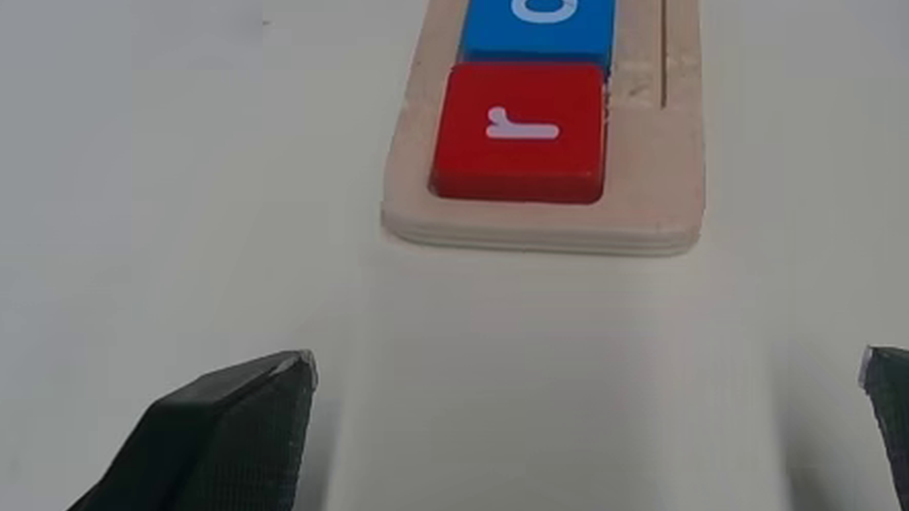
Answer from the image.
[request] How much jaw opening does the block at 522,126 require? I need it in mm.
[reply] Approximately 31 millimeters
